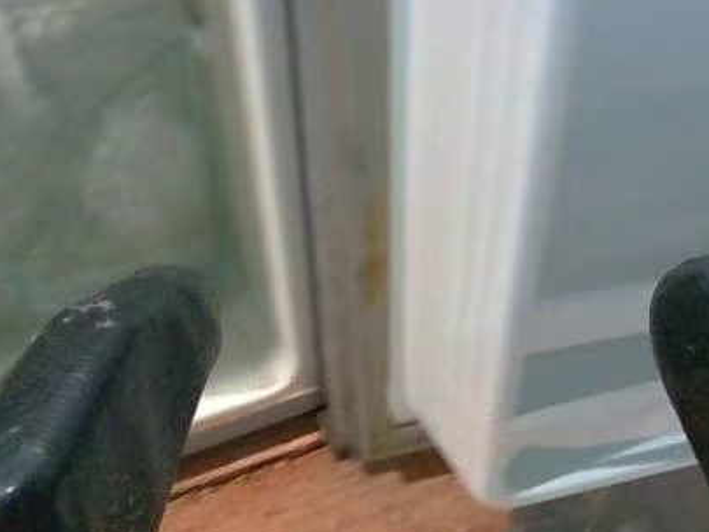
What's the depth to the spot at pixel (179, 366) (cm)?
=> 8.6 centimeters
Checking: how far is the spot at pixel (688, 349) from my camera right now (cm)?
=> 8.7 centimeters
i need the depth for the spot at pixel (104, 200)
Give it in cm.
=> 41.6 centimeters
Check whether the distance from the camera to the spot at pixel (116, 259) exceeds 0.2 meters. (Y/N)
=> Y
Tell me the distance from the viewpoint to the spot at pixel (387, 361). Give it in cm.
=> 36.1 centimeters
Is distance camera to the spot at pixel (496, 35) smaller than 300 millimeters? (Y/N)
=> Y
